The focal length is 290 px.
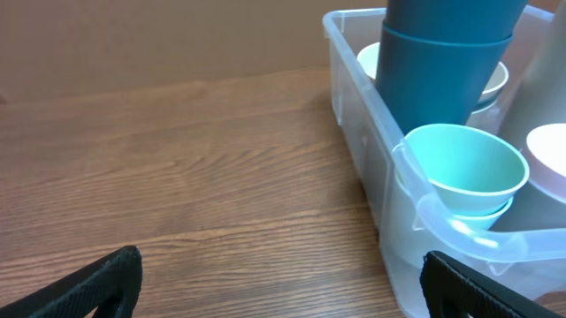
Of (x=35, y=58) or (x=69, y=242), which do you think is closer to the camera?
(x=69, y=242)

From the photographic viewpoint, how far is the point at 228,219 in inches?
12.21

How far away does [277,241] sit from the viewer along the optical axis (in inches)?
11.25

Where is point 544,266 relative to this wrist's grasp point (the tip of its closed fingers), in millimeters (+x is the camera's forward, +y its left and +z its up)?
(58, -141, -24)

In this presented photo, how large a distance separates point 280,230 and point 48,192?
30.1 centimetres

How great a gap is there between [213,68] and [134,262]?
0.53 meters

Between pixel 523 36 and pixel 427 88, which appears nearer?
pixel 427 88

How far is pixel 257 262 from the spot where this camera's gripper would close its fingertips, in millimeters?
187

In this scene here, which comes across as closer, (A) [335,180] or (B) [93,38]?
(A) [335,180]

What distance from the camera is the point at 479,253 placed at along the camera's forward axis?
123 mm

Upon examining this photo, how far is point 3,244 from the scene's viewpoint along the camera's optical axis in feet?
0.99

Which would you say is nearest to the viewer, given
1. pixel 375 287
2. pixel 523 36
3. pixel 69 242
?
pixel 375 287

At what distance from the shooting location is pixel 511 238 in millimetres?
125

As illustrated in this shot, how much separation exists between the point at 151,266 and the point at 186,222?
0.06 metres

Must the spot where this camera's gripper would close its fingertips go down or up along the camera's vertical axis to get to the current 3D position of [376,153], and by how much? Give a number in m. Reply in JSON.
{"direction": "up", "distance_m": 0.040}

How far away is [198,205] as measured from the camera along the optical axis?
32.7cm

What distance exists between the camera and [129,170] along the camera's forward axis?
0.38 m

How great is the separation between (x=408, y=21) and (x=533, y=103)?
19.1 cm

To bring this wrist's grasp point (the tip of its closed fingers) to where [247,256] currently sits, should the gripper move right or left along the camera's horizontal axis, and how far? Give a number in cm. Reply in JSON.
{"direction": "left", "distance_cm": 3.5}

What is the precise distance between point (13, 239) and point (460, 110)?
451 millimetres

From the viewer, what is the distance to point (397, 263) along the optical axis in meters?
0.23

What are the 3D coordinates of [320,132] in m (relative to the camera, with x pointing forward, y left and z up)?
(0.424, -0.053, 0.041)

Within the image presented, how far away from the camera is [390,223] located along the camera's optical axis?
0.753ft

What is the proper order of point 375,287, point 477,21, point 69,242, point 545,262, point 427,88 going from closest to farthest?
point 545,262, point 477,21, point 427,88, point 375,287, point 69,242

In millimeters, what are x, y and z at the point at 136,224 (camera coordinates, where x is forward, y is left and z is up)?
(310, 161, -70)

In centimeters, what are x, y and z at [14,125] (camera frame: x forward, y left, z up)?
(48.4, 46.0, 5.9)

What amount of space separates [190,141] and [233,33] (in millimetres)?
241
